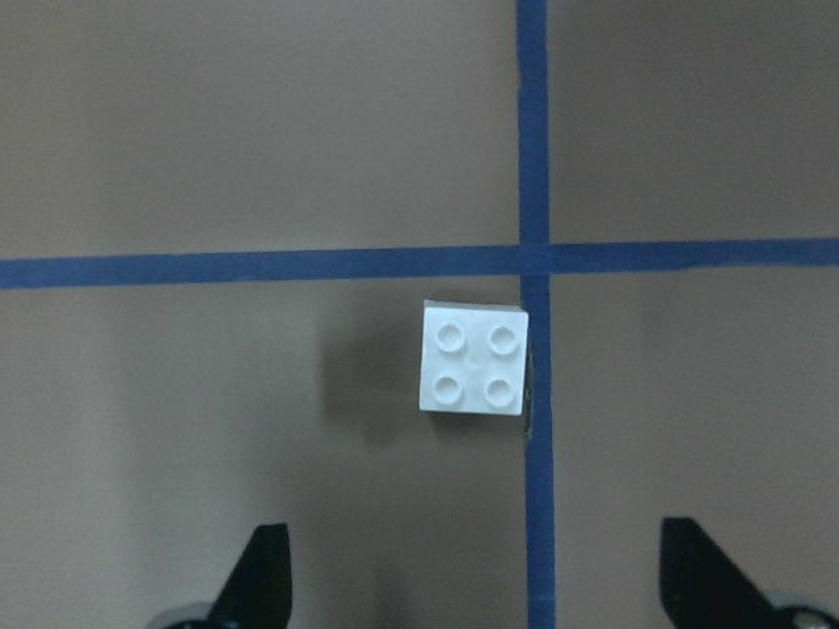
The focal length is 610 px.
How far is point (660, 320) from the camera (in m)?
0.20
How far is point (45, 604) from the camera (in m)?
0.21
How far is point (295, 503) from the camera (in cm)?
21.0
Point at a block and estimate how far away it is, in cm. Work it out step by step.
Position in the image: (473, 341)
Edges: (470, 411), (476, 304)
Apparent span = sqrt((476 - 470)^2 + (411 - 304)^2) = 107 px
Real span ≈ 3.2 cm
Distance from the camera = focal length * real span / apparent span = 610 * 3.2 / 107 = 18.2 cm
